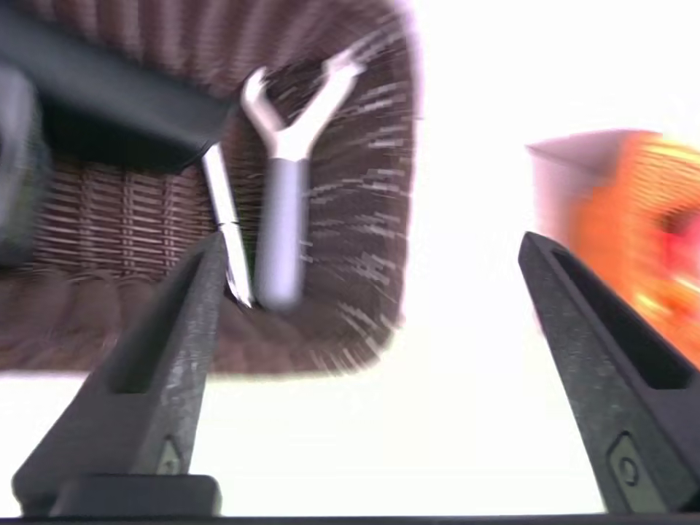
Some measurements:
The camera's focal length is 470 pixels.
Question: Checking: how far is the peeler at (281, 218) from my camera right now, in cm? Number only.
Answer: 29.5

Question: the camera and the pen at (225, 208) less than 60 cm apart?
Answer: yes

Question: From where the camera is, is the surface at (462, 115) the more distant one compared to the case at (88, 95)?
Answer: yes

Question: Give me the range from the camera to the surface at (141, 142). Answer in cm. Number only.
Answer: 23.0

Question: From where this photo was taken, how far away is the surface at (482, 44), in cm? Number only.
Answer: 41.5

